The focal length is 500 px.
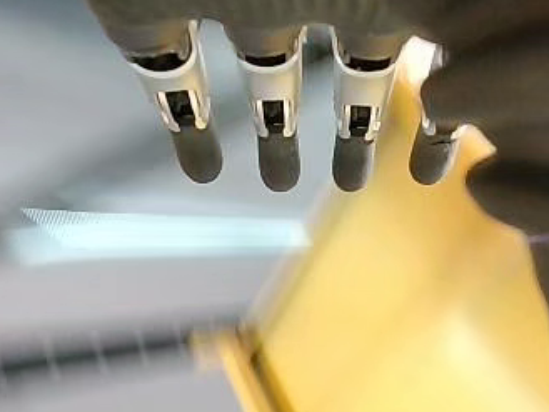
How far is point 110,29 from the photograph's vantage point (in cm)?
10.0

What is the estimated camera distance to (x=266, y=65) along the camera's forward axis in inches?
5.89

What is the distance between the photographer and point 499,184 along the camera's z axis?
0.229ft

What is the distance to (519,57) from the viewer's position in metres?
0.056

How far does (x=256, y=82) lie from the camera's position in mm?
161

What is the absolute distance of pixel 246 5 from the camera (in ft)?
0.285

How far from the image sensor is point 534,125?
60mm

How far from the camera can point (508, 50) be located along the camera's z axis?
57 mm
